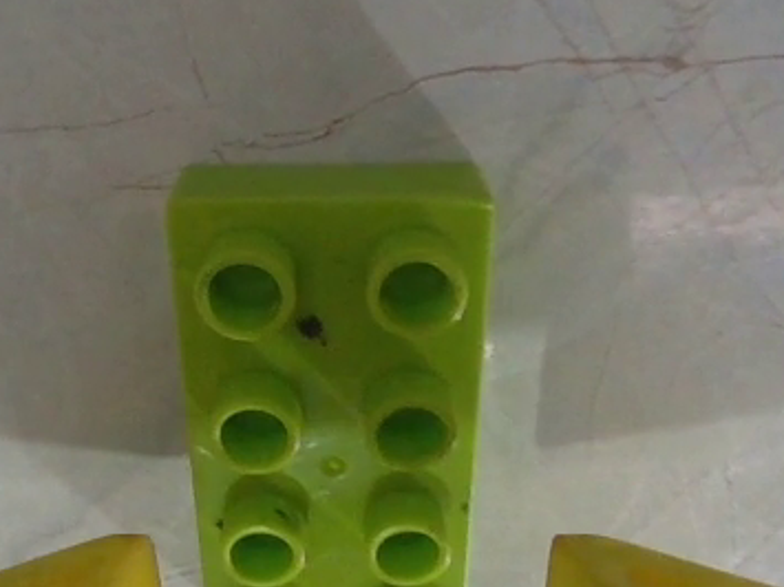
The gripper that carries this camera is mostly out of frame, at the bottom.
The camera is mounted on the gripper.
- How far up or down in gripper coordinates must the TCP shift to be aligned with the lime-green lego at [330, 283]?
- Up by 3.2 cm.
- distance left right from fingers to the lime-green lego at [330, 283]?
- Left by 0.2 cm.
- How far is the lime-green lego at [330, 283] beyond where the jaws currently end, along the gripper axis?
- 0.8 cm.
